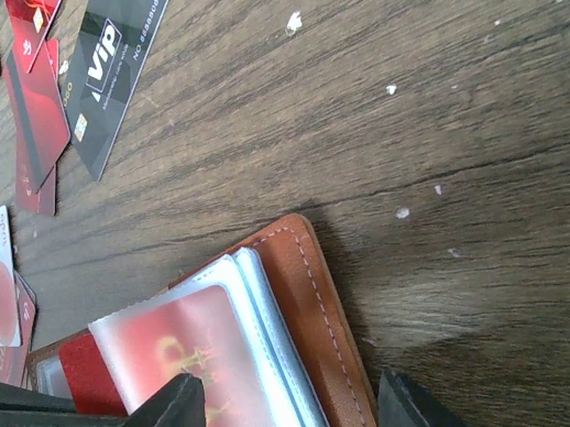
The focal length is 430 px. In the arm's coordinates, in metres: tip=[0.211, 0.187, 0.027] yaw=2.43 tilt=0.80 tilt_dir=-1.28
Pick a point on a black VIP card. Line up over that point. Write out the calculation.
Black VIP card: at (124, 13)
Spot straight below the gripper: (313, 390)
Gap right in the picture ≈ -0.095 m
Gap up in the picture ≈ 0.120 m
Picture right, in the arm's axes = (cos(yaw), sin(yaw)) = (cos(2.43), sin(2.43)) = (-0.757, 0.653)
Picture up, in the arm's axes = (-sin(yaw), cos(yaw)) = (-0.653, -0.757)
Move = gap right × picture right + gap up × picture up = -0.095 × (-0.757, 0.653) + 0.120 × (-0.653, -0.757) = (-0.006, -0.153) m
Goal = tip + move = (0.211, 0.187) + (-0.006, -0.153) = (0.205, 0.034) m
Distance to move = √((-0.006)² + (-0.153)²) = 0.153 m
Lined up already (within 0.02 m)? 0.153 ≥ 0.02, so no
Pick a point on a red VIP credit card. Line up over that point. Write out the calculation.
Red VIP credit card: at (34, 2)
Spot straight below the gripper: (313, 390)
Gap right in the picture ≈ -0.180 m
Gap up in the picture ≈ 0.152 m
Picture right, in the arm's axes = (cos(yaw), sin(yaw)) = (cos(2.43), sin(2.43)) = (-0.757, 0.653)
Picture up, in the arm's axes = (-sin(yaw), cos(yaw)) = (-0.653, -0.757)
Move = gap right × picture right + gap up × picture up = -0.180 × (-0.757, 0.653) + 0.152 × (-0.653, -0.757) = (0.037, -0.233) m
Goal = tip + move = (0.211, 0.187) + (0.037, -0.233) = (0.248, -0.046) m
Distance to move = √(0.037² + (-0.233)²) = 0.236 m
Lined up already (within 0.02 m)? 0.236 ≥ 0.02, so no
